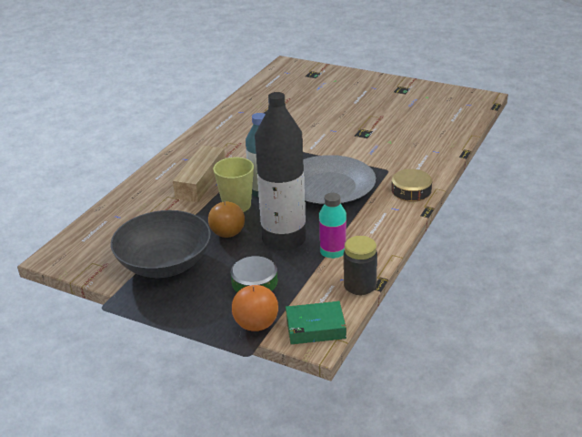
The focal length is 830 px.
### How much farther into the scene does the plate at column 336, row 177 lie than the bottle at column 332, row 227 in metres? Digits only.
0.28

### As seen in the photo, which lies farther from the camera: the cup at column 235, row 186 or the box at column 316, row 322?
cup

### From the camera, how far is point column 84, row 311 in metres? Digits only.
2.57

